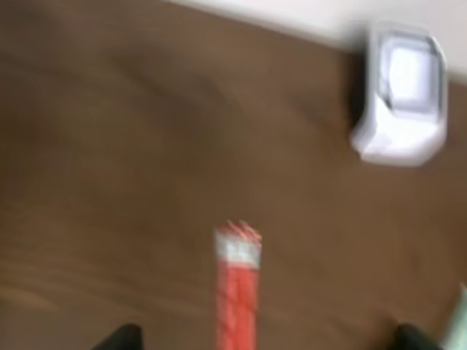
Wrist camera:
The white barcode scanner lies at roughly 48.2 cm from the camera.
The longest visible dimension of the white barcode scanner is 15.1 cm.
